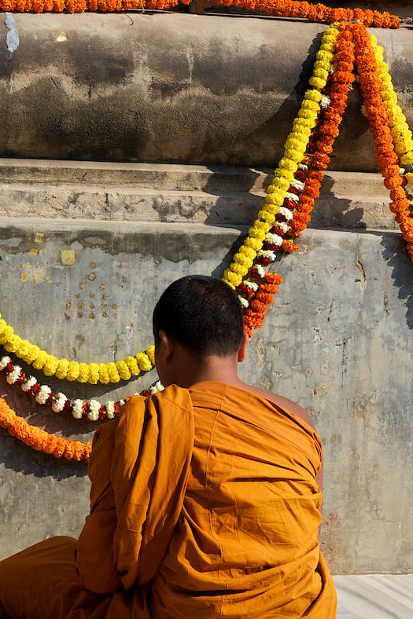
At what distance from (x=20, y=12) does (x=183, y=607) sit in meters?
3.06

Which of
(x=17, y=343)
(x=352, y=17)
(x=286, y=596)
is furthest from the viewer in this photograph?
(x=352, y=17)

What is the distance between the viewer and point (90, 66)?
4.22 meters

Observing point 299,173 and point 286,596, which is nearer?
point 286,596

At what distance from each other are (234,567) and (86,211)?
2.06 meters

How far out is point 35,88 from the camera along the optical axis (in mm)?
4170

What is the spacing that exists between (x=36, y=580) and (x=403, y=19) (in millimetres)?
3659

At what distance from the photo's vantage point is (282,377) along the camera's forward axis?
4.19 m

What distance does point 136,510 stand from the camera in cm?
268

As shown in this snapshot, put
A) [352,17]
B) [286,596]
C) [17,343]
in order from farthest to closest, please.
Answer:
[352,17], [17,343], [286,596]

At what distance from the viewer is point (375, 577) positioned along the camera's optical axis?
429 cm

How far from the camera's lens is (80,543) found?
287 centimetres

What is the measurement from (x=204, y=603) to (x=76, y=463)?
4.70 ft

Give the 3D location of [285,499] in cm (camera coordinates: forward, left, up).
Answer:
(281, -26, -63)

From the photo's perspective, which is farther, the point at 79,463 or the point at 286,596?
the point at 79,463

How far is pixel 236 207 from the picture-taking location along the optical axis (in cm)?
436

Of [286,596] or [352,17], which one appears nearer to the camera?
[286,596]

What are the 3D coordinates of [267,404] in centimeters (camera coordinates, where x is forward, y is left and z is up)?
(293, -21, -33)

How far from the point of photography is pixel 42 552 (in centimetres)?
326

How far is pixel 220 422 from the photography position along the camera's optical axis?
2.79m

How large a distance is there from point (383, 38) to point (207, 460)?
2840mm

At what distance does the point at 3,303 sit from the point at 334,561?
207cm

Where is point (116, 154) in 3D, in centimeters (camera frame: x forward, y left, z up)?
(434, 46, 79)
